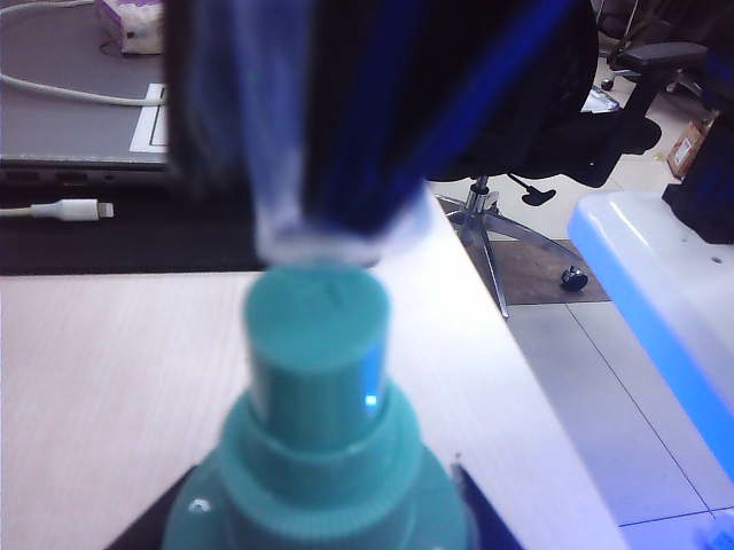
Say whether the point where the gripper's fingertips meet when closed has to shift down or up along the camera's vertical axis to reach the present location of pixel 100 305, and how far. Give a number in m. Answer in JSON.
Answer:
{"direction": "up", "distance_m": 0.027}

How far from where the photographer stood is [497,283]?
1.292m

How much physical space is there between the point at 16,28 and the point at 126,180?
0.645 feet

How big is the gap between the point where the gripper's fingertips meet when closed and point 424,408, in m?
0.095

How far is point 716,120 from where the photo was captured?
0.950ft

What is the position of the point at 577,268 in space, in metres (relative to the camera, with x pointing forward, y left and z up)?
(1.353, -0.520, 0.020)

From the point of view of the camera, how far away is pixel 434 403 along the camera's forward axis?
0.615ft

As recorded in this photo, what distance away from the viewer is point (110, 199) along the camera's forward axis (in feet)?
0.819

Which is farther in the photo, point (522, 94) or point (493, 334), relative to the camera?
point (522, 94)

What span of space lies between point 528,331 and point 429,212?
0.999 meters

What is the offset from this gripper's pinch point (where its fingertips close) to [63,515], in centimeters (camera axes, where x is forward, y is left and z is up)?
(4.5, 7.5, -2.6)

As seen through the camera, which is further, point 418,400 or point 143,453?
point 418,400

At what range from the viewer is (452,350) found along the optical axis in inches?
8.25

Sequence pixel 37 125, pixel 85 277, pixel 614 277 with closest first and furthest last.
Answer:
pixel 85 277 < pixel 37 125 < pixel 614 277

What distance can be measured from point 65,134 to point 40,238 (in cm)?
6.3

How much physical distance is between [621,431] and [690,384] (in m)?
0.913

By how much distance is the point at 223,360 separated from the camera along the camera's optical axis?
0.619 ft

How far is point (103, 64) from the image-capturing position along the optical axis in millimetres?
324

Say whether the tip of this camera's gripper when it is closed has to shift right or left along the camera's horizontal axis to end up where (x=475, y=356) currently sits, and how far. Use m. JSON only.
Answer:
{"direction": "right", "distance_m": 0.049}

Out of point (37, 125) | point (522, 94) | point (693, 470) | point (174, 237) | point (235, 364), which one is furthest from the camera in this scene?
point (693, 470)

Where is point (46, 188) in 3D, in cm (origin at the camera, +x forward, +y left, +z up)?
(24.3, 15.3, 4.1)

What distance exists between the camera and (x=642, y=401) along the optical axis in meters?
1.102

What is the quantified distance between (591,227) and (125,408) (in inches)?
10.59

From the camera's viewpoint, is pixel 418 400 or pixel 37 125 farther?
pixel 37 125

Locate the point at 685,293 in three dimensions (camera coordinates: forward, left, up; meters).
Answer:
(0.266, -0.156, -0.009)

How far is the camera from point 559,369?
1.144m

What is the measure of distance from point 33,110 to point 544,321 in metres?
1.160
